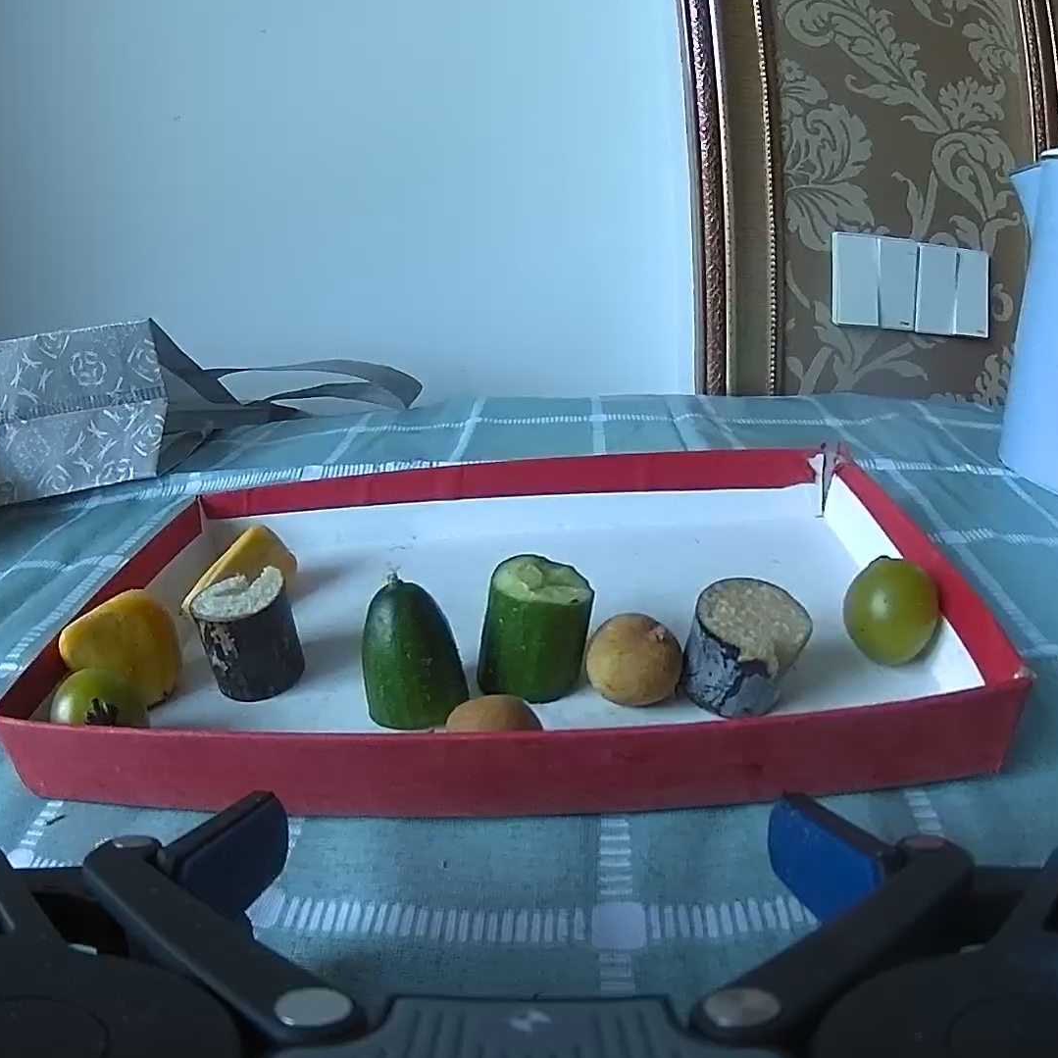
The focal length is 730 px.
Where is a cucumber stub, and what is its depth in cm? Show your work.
Pixel: (540, 604)
Opposite edges: (484, 621), (586, 637)
Apparent size = sqrt((586 - 484)^2 + (637 - 621)^2) = 103 px
True size ≈ 3.2 cm
Depth = focal length * true size / apparent size = 730 * 3.2 / 103 = 22.7 cm
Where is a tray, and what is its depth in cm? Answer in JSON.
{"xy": [654, 525], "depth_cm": 33.2}
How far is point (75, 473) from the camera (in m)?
0.453
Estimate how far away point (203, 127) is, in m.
0.596
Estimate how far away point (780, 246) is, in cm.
56.9
